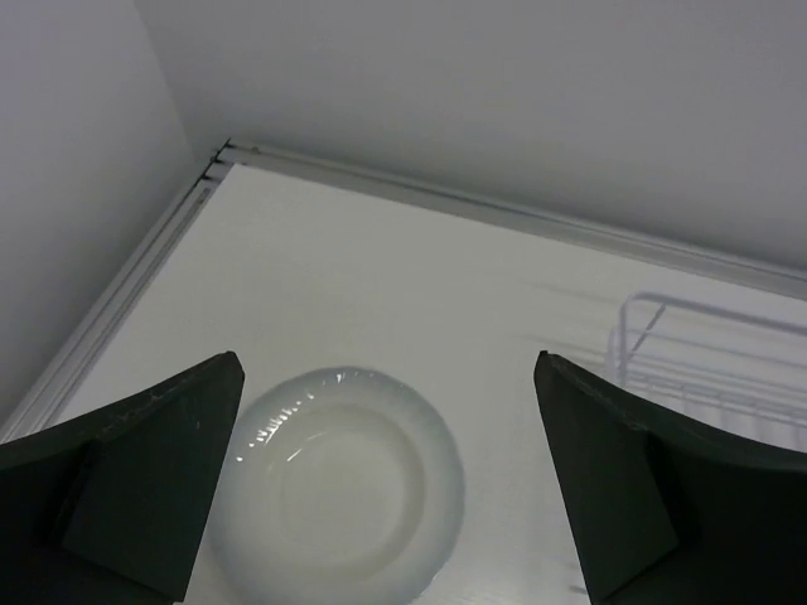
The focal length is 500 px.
**Question:** Are the robot's fingers to the left of the dish rack @ (721, 366)? (yes/no)
**Answer:** Yes.

**Question:** Is the straight-line distance from the robot's fingertips to the plate @ (341, 503) more than 400 mm? (yes/no)
**Answer:** No.

**Question:** Which way in the image, up or down, should the robot move the dish rack @ (721, 366) to put it at the plate @ (341, 503)?
**Answer:** Down.

**Question:** Quick check: if the gripper pushes 73 mm straight ahead, do the fingertips go beyond the dish rack @ (721, 366)? (yes/no)
**Answer:** No.

